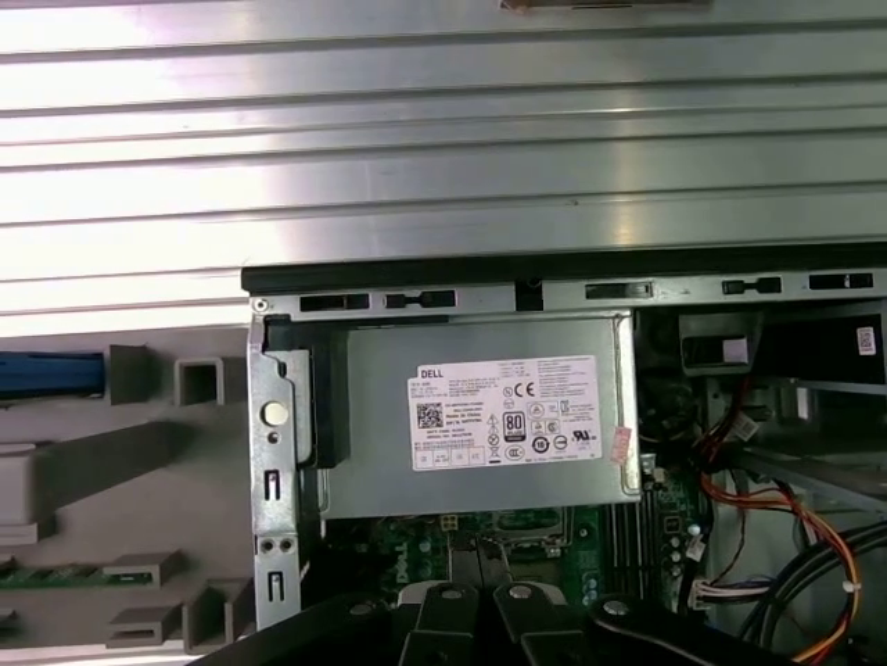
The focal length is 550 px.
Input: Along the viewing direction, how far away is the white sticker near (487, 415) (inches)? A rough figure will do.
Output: 9 inches
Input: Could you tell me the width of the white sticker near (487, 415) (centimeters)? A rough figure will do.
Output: 4 centimeters
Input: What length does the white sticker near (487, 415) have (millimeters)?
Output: 76 millimeters
